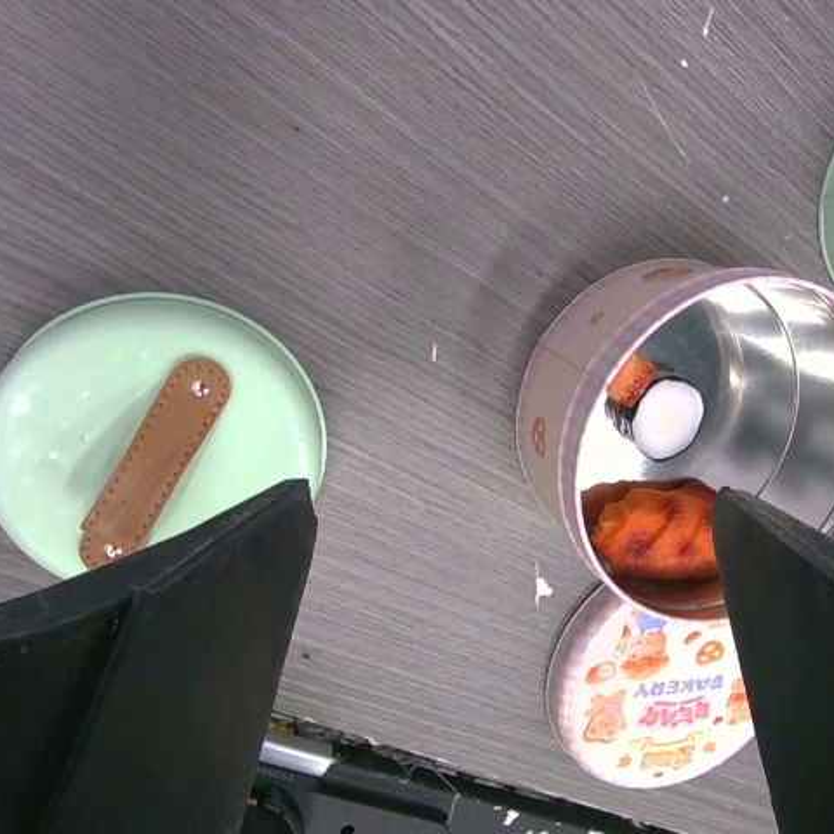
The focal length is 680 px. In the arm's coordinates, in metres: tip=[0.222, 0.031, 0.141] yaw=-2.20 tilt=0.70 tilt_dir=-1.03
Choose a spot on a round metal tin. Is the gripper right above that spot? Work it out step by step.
Round metal tin: pixel (647, 702)
Going straight down, the gripper lands at: (412, 384)
Offset right in the picture ≈ 0.109 m
Offset up in the picture ≈ -0.164 m
Picture right, in the arm's axes = (cos(yaw), sin(yaw)) = (cos(-2.20), sin(-2.20)) = (-0.589, -0.808)
Picture up, in the arm's axes = (-sin(yaw), cos(yaw)) = (0.808, -0.589)
Move = offset right * picture right + offset up * picture up = 0.109 * (-0.589, -0.808) + (-0.164) * (0.808, -0.589) = (-0.197, 0.009) m
Goal = tip + move = (0.222, 0.031) + (-0.197, 0.009) = (0.025, 0.040) m
Distance to move = sqrt((-0.197)^2 + 0.009^2) = 0.197 m
Lined up (within 0.02 m)? 0.197 >= 0.02, so no
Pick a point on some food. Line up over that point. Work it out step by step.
Food: pixel (654, 534)
Going straight down, the gripper lands at: (412, 384)
Offset right in the picture ≈ 0.093 m
Offset up in the picture ≈ -0.062 m
Picture right, in the arm's axes = (cos(yaw), sin(yaw)) = (cos(-2.20), sin(-2.20)) = (-0.589, -0.808)
Picture up, in the arm's axes = (-sin(yaw), cos(yaw)) = (0.808, -0.589)
Move = offset right * picture right + offset up * picture up = 0.093 * (-0.589, -0.808) + (-0.062) * (0.808, -0.589) = (-0.105, -0.039) m
Goal = tip + move = (0.222, 0.031) + (-0.105, -0.039) = (0.117, -0.008) m
Distance to move = sqrt((-0.105)^2 + (-0.039)^2) = 0.112 m
Lined up to begin with (within 0.02 m)? 0.112 >= 0.02, so no
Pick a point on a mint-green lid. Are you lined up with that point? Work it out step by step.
Mint-green lid: pixel (72, 398)
Going straight down, the gripper lands at: (412, 384)
Offset right in the picture ≈ -0.112 m
Offset up in the picture ≈ 0.005 m, ignoring height (the point only appears below the landing spot because of the viewpoint)
Picture right, in the arm's axes = (cos(yaw), sin(yaw)) = (cos(-2.20), sin(-2.20)) = (-0.589, -0.808)
Picture up, in the arm's axes = (-sin(yaw), cos(yaw)) = (0.808, -0.589)
Move = offset right * picture right + offset up * picture up = -0.112 * (-0.589, -0.808) + 0.005 * (0.808, -0.589) = (0.070, 0.088) m
Goal = tip + move = (0.222, 0.031) + (0.070, 0.088) = (0.292, 0.119) m
Distance to move = sqrt(0.070^2 + 0.088^2) = 0.112 m
Lined up (within 0.02 m)? 0.112 >= 0.02, so no
